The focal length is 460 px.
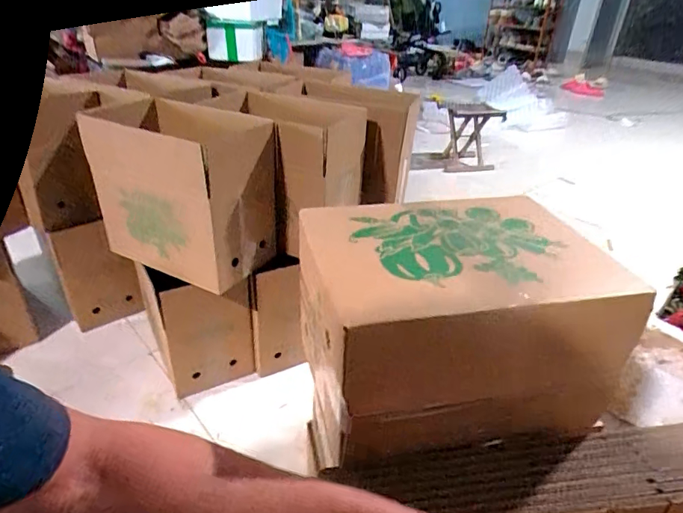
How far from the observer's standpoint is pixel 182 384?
94.8cm

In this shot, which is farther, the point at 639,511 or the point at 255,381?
the point at 255,381

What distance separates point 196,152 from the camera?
2.206 ft

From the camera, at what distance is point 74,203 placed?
0.966m

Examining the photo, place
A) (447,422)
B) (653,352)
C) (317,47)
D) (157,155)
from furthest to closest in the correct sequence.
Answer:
(317,47)
(653,352)
(157,155)
(447,422)

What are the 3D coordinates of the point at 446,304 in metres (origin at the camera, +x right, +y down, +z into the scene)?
(0.084, 0.039, 0.371)

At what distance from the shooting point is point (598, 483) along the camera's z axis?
42.3 cm

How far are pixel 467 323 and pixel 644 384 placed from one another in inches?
29.87

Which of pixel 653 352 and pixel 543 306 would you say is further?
pixel 653 352

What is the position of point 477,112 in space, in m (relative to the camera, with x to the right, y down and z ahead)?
(0.592, -0.628, 2.024)

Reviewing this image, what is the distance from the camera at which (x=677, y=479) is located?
0.429m

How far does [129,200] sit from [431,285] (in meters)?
0.621

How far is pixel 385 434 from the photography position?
1.322ft

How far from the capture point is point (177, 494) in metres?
0.322

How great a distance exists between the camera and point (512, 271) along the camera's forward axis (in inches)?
16.42

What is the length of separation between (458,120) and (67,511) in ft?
7.008

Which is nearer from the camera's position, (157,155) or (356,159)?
(157,155)

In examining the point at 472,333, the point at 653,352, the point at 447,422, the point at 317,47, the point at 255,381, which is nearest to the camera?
the point at 472,333

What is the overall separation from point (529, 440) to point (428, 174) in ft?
5.855

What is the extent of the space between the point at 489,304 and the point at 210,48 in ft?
5.925

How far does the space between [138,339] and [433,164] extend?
1.471 metres

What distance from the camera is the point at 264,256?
2.908 feet

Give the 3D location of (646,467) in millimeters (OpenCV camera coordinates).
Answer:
(288, 199, 438)
